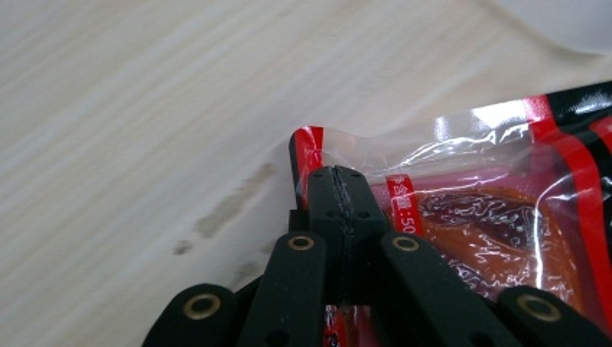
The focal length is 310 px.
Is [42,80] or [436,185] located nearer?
[436,185]

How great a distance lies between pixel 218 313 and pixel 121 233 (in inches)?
3.69

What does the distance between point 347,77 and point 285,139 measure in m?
0.040

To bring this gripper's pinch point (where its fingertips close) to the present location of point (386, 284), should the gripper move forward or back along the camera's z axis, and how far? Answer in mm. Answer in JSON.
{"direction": "back", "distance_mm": 45}

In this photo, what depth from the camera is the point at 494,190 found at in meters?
0.101

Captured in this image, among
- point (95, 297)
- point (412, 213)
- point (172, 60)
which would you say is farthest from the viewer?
point (172, 60)

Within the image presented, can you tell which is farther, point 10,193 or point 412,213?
point 10,193

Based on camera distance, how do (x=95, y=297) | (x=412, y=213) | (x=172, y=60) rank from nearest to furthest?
(x=412, y=213)
(x=95, y=297)
(x=172, y=60)

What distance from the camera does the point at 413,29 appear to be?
0.145 m

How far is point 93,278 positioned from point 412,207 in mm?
123

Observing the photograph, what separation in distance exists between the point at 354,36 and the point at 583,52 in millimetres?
98

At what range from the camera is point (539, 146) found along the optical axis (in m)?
0.106

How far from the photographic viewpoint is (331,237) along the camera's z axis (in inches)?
2.98

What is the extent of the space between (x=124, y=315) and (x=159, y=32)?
0.132m

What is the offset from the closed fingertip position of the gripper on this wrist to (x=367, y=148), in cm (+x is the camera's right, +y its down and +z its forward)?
(1.3, -1.7, 0.0)

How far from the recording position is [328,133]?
0.118 meters

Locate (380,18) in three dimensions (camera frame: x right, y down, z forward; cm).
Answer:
(3.5, -7.4, 14.8)

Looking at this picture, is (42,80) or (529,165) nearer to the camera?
(529,165)

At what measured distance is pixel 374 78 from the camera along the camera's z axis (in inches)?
5.45

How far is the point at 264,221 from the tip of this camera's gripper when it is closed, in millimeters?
30

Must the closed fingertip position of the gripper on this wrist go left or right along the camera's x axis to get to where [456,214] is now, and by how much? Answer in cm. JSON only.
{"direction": "right", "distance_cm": 3.8}

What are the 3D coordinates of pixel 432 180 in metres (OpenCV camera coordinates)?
(0.043, 0.002, 0.107)

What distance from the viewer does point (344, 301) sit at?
0.077 m

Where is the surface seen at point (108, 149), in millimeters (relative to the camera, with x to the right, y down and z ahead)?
(-88, -11, 140)

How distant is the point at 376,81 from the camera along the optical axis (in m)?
0.138

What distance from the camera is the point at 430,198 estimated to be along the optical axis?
4.00 inches

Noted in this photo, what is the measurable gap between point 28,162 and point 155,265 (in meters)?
0.081
